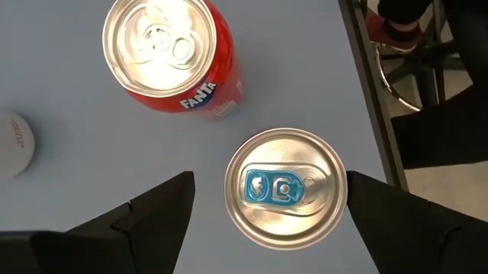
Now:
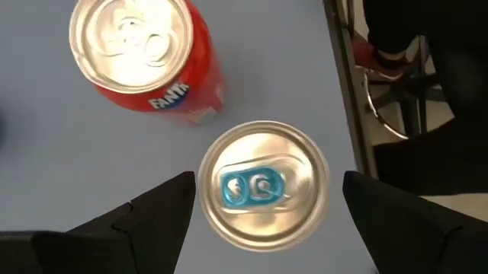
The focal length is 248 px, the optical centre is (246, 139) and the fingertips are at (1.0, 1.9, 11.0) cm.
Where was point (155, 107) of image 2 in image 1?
[186, 107]
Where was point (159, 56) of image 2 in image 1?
[186, 59]
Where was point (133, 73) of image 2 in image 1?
[165, 78]
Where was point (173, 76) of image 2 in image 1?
[201, 77]
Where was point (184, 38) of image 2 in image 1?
[208, 40]
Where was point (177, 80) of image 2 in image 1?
[205, 80]
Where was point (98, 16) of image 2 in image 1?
[125, 26]
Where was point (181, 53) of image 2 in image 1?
[207, 55]
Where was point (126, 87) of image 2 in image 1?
[157, 91]
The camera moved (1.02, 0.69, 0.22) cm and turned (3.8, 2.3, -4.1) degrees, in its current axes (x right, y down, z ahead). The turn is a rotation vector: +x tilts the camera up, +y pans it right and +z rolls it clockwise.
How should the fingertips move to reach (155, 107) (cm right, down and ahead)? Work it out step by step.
Same point in image 1: (186, 107)
Lens distortion: small
With the camera's turn undone = (186, 107) rotated by (-3.8, -2.3, 4.1) degrees = (178, 119)
Disparity in x = 178 - 155 = 23 px
Pixels from centre = 178 - 246 = -68 px
Depth = (focal length × move right - pixels from centre × move ahead) / disparity = (248 × 1.02 - (-68) × 0.22) / 23 = (252.96 - (-14.96)) / 23 = 267.92 / 23 = 11.6 cm
Right of the camera = (x - centre x) × depth / focal length = (155 - 246) × 11.6 / 248 = -4.3 cm
Down from the camera = (y - centre y) × depth / focal length = (107 - 139) × 11.6 / 248 = -1.5 cm
From the fingertips = (right, down, depth) - fingertips = (-4.3, -1.5, 11.6) - (1.0, 1.9, 11.0) = (-5.3, -3.4, 0.6) cm
Between the fingers? no
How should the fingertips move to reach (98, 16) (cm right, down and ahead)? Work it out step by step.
Same point in image 1: (125, 26)
Lens distortion: small
With the camera's turn undone = (125, 26) rotated by (-3.8, -2.3, 4.1) degrees = (124, 35)
Disparity in x = 124 - 98 = 26 px
Pixels from centre = 124 - 246 = -122 px
Depth = (focal length × move right - pixels from centre × move ahead) / disparity = (248 × 1.02 - (-122) × 0.22) / 26 = (252.96 - (-26.84)) / 26 = 279.8 / 26 = 10.8 cm
Right of the camera = (x - centre x) × depth / focal length = (98 - 246) × 10.8 / 248 = -6.4 cm
Down from the camera = (y - centre y) × depth / focal length = (16 - 139) × 10.8 / 248 = -5.4 cm
From the fingertips = (right, down, depth) - fingertips = (-6.4, -5.4, 10.8) - (1.0, 1.9, 11.0) = (-7.4, -7.3, -0.2) cm
Between the fingers? no
